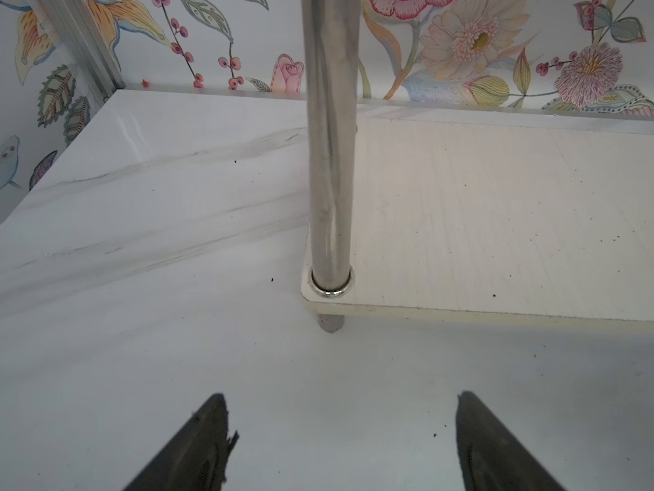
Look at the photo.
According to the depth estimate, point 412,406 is 23.4 cm from the camera.
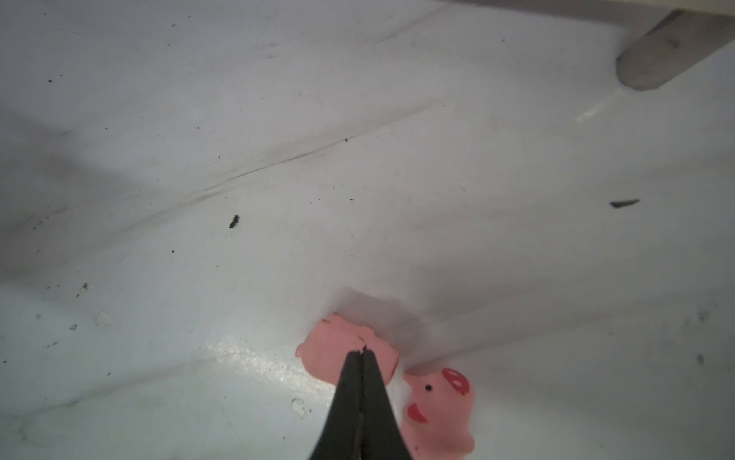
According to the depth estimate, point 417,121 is 15.1 cm from the camera.
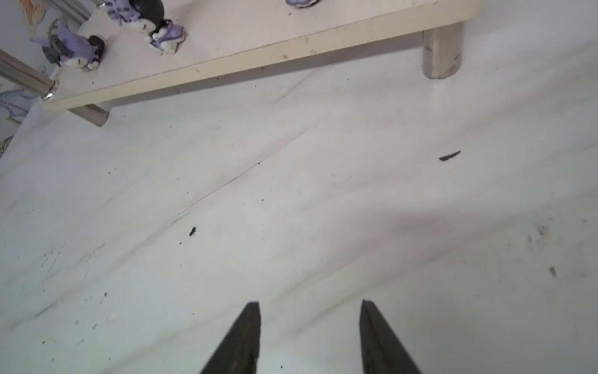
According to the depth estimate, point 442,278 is 14.2 cm from the camera.
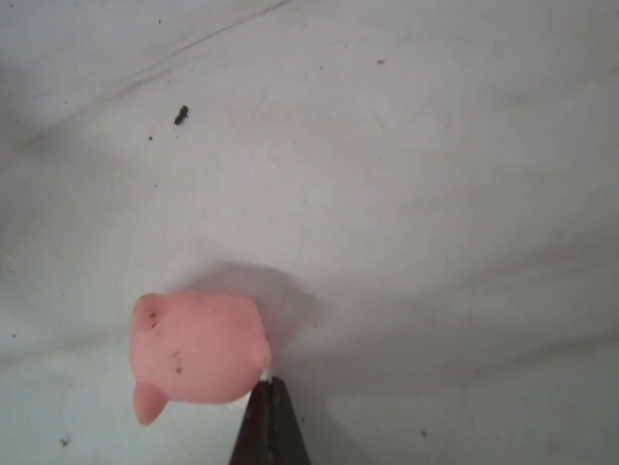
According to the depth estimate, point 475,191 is 9.5 cm from the camera.
